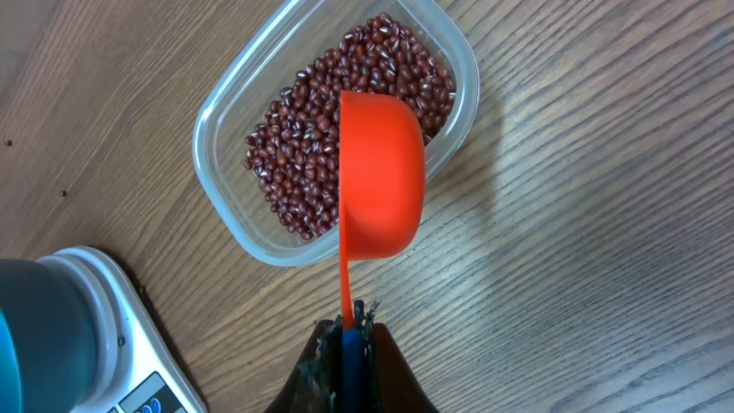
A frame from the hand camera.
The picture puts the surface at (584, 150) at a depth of 20.9 centimeters.
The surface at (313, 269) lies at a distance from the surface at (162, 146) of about 18.5 centimeters.
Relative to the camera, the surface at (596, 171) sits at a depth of 20.7 centimeters.
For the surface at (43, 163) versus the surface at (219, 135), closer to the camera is the surface at (219, 135).
